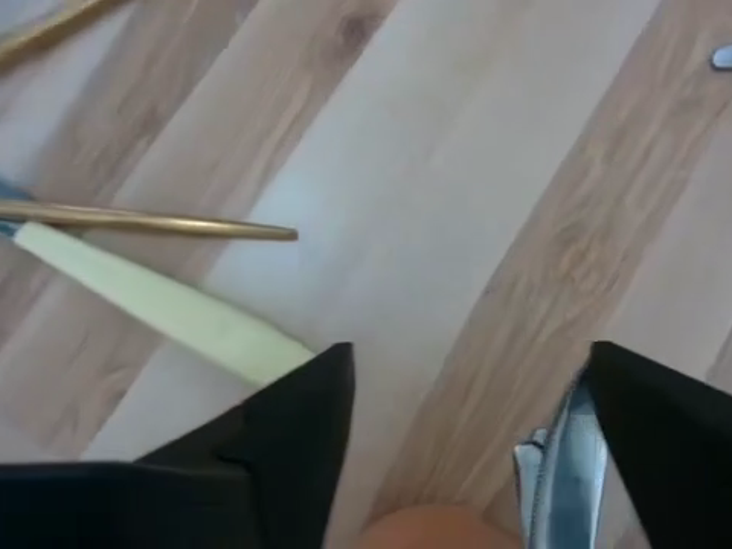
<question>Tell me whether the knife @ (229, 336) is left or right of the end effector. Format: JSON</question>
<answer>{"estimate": "left"}</answer>
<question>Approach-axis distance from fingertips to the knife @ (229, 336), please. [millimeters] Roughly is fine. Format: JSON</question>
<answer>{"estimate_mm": 59}</answer>
